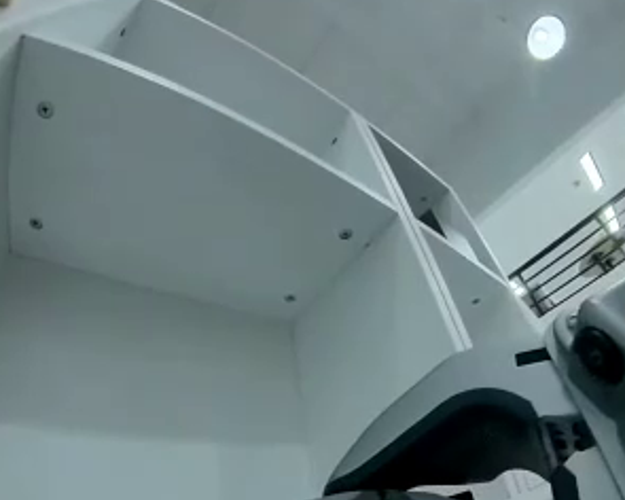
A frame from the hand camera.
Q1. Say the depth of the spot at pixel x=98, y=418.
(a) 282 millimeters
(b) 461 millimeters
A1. a

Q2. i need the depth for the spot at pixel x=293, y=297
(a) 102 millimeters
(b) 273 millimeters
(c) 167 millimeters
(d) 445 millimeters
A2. d

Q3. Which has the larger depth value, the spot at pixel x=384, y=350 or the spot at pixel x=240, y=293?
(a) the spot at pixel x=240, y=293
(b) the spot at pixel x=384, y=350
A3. a

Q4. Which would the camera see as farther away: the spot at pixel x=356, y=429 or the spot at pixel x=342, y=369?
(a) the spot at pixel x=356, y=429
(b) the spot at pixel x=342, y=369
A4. b

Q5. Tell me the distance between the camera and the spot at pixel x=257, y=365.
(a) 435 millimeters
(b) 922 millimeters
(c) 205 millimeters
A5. a

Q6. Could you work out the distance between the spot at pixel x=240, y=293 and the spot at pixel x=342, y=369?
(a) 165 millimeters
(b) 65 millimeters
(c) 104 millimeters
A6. a

